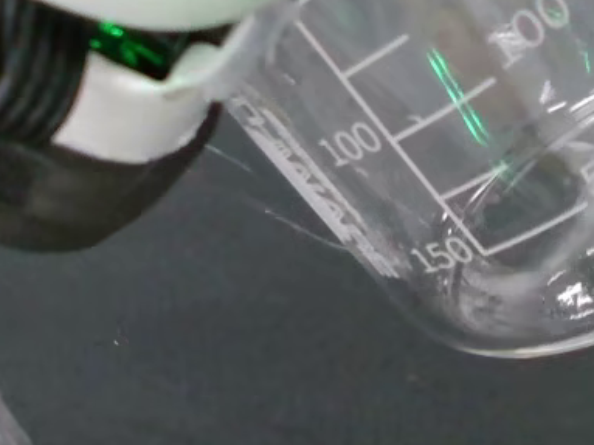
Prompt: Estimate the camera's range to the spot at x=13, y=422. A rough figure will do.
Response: Depth: 12 in.

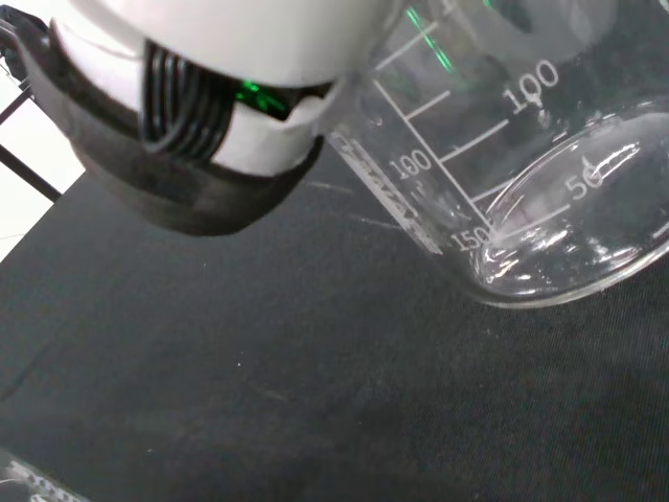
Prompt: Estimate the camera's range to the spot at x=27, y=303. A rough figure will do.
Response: Depth: 18 in.

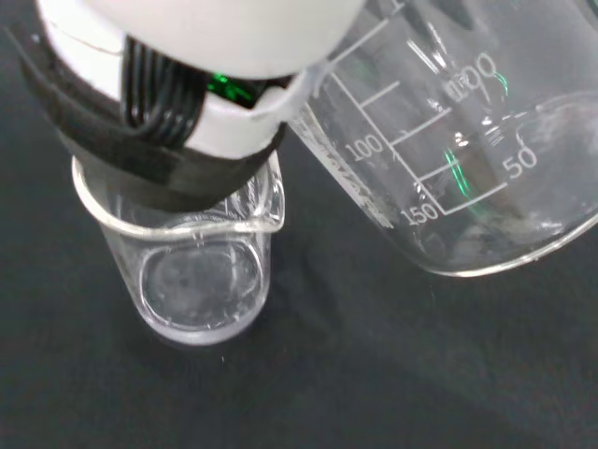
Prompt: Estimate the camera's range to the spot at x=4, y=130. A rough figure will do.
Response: Depth: 13 in.

